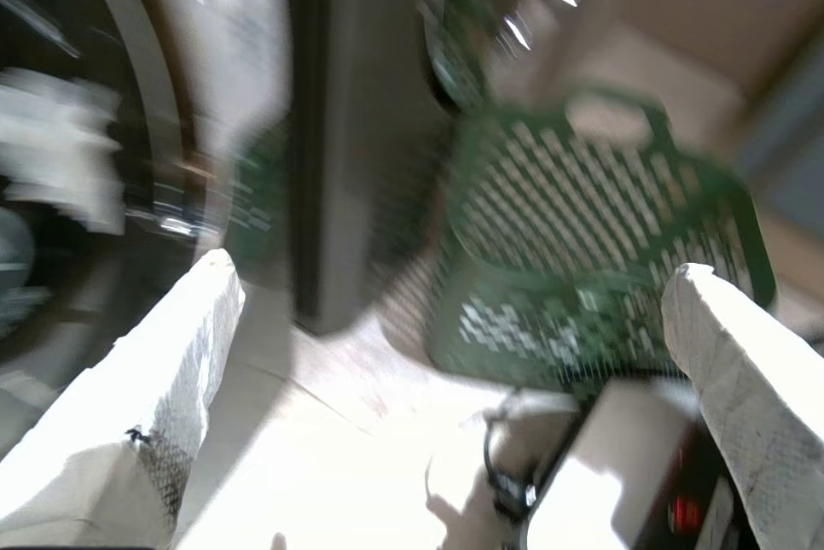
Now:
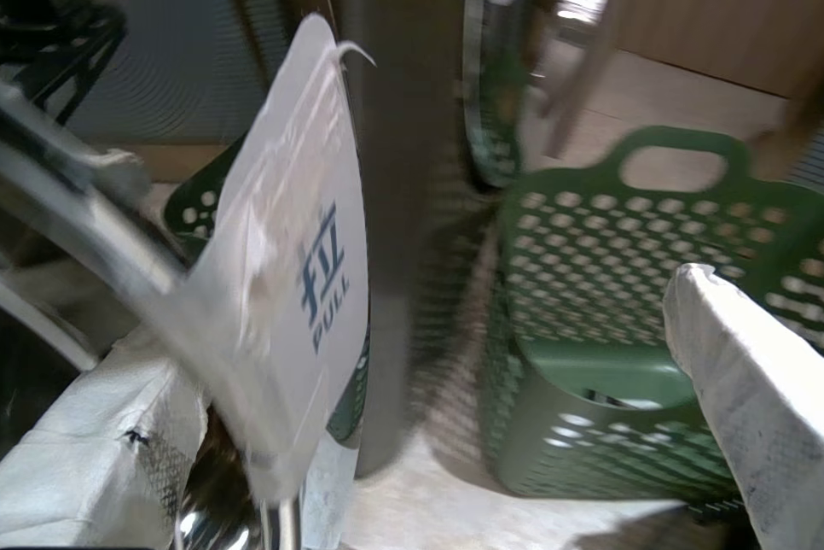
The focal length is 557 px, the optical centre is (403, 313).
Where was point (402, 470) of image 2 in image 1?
[355, 338]
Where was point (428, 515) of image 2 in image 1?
[369, 375]
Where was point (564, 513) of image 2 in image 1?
[477, 389]
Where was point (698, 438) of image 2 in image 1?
[574, 323]
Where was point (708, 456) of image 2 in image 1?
[584, 345]
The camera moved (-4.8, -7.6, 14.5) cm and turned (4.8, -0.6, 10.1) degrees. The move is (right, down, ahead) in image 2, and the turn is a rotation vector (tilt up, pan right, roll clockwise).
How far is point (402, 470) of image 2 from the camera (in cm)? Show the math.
In image 1: (355, 338)
Lens distortion: small
With the camera's turn undone = (355, 338) rotated by (-4.8, 0.6, -10.1) degrees = (370, 392)
Disparity in y = 392 - 470 = -78 px
Pixels from centre = 392 - 313 = 79 px
Depth = (focal length × move down - pixels from centre × move ahead) / disparity = (557 × (-7.6) - 79 × 14.5) / (-78) = (-4233.2 - 1145.5) / (-78) = -5378.7 / (-78) = 69.0 cm
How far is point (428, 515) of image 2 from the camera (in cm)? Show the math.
In image 1: (369, 375)
Lens distortion: small
With the camera's turn undone = (369, 375) rotated by (-4.8, 0.6, -10.1) degrees = (390, 427)
Disparity in y = 427 - 515 = -88 px
Pixels from centre = 427 - 313 = 114 px
Depth = (focal length × move down - pixels from centre × move ahead) / disparity = (557 × (-7.6) - 114 × 14.5) / (-88) = (-4233.2 - 1653) / (-88) = -5886.2 / (-88) = 66.9 cm
